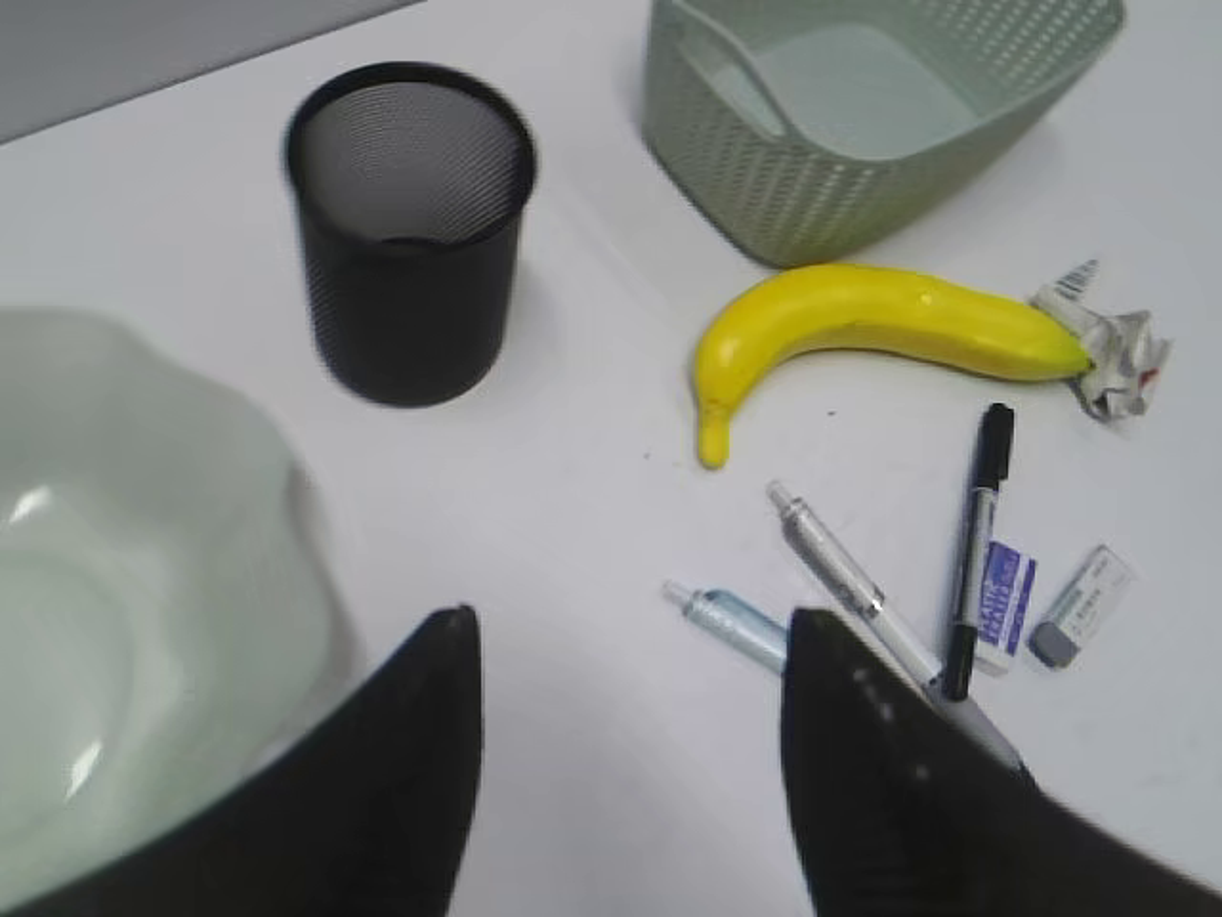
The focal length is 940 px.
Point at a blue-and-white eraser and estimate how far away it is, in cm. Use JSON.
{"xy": [1007, 568], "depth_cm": 38.0}
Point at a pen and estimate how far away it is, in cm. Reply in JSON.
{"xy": [990, 467], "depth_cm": 39.8}
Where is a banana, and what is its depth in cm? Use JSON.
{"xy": [825, 306], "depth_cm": 40.1}
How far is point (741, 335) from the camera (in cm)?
38.9
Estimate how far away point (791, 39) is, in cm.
51.5
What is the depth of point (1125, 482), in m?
0.42
